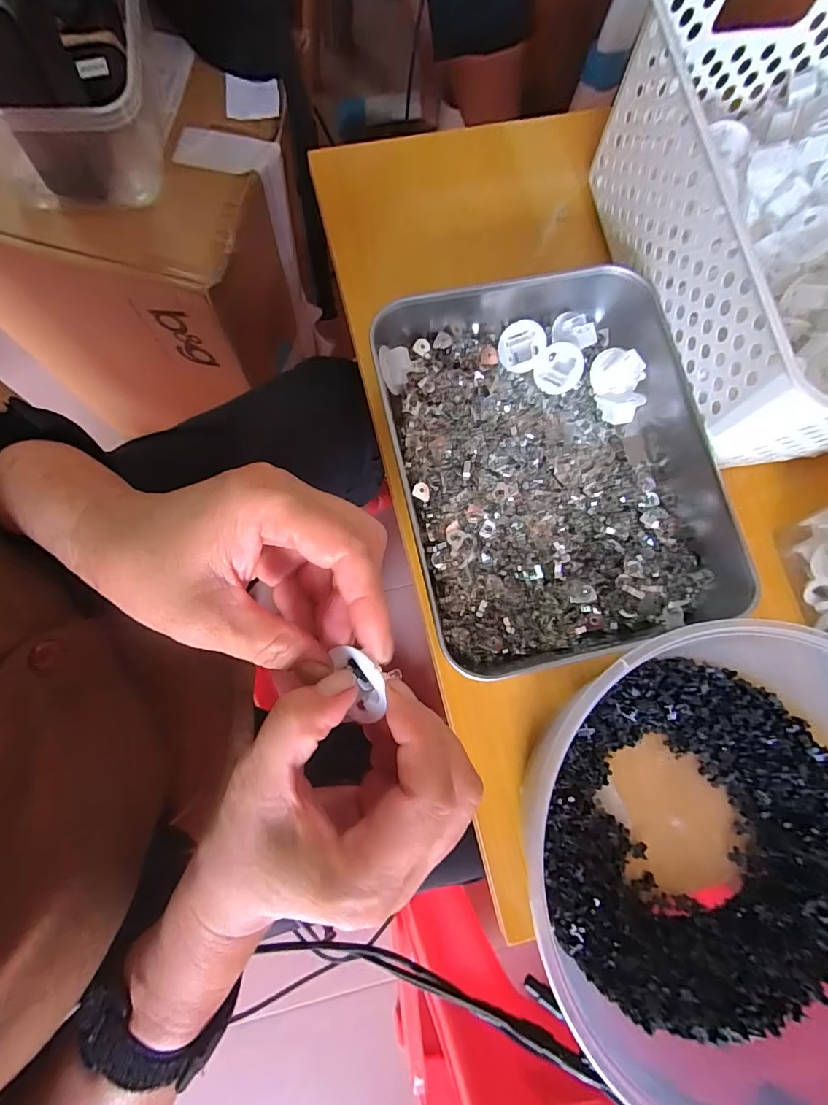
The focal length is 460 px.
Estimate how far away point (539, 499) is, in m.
0.29
